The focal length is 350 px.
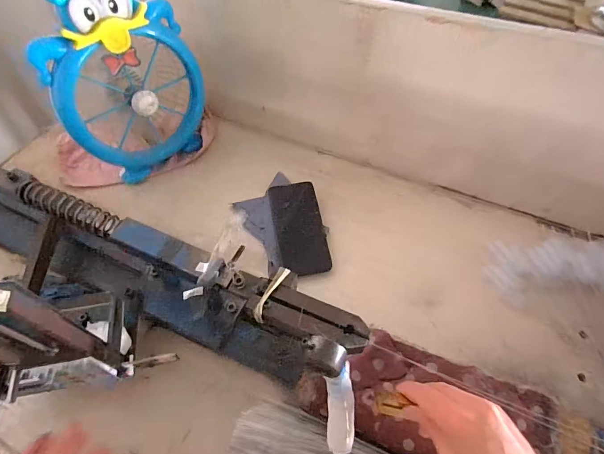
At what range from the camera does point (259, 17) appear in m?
0.550

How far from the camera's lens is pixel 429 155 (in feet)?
1.999

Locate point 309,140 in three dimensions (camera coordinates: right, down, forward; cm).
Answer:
(1.4, -16.4, 67.0)

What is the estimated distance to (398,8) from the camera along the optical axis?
0.459 meters

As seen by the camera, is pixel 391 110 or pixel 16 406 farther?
pixel 391 110

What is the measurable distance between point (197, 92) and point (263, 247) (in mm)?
299

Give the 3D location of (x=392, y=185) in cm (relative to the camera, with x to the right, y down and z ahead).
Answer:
(16.6, -7.6, 64.9)

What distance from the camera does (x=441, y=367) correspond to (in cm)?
39.5

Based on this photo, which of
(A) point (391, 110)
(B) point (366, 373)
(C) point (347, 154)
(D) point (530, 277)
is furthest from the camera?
(C) point (347, 154)

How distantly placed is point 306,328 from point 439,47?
16.22 inches

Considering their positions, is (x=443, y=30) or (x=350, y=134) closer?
(x=443, y=30)

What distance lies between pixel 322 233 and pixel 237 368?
23.5cm

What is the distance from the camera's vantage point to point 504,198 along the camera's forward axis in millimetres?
595

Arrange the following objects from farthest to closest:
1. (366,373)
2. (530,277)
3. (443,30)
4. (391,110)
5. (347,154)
(347,154)
(391,110)
(530,277)
(443,30)
(366,373)

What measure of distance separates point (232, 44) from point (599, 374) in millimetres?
717

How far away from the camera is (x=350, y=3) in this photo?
47.3 cm

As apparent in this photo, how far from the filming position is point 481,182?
1.957 ft

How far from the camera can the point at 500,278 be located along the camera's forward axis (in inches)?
20.31

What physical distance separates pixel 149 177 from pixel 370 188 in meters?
0.406

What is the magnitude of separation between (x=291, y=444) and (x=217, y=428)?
0.320ft

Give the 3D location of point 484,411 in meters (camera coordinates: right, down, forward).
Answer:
(0.142, 0.143, 0.274)

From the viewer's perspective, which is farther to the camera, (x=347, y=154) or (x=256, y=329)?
(x=347, y=154)

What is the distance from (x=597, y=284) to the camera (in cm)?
50.0
